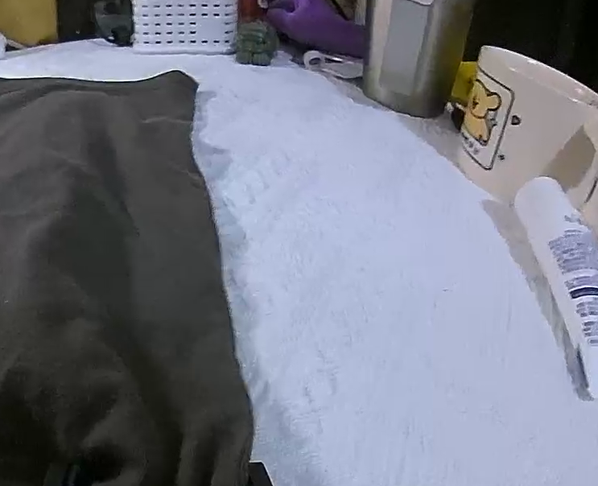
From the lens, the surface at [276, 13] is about 18.7 in away.
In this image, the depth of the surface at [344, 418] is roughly 5.7 in.
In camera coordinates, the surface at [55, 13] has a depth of 18.2 in.
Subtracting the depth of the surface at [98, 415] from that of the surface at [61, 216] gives 2.5 in.
